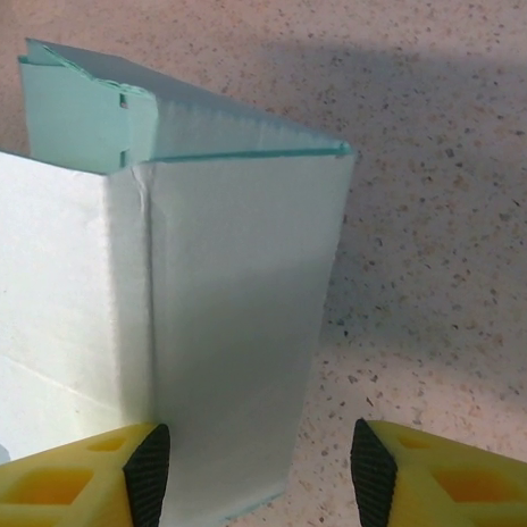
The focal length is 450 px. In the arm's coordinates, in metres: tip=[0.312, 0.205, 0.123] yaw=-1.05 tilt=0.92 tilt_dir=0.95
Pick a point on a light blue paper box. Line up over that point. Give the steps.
Light blue paper box: at (141, 266)
Spot straight below the gripper: (386, 439)
Error right in the image ~ -0.006 m
Error up in the image ~ 0.030 m
Image right, in the arm's axes = (cos(yaw), sin(yaw)) = (cos(-1.05), sin(-1.05)) = (0.498, -0.867)
Image up, in the arm's axes = (-sin(yaw), cos(yaw)) = (0.867, 0.498)
Move = error right * image right + error up * image up = -0.006 * (0.498, -0.867) + 0.030 * (0.867, 0.498) = (0.023, 0.020) m
Target = tip + move = (0.312, 0.205) + (0.023, 0.020) = (0.335, 0.225) m
Length of the move = sqrt(0.023**2 + 0.020**2) = 0.030 m
Lined up already (within 0.02 m)? 0.030 >= 0.02, so no
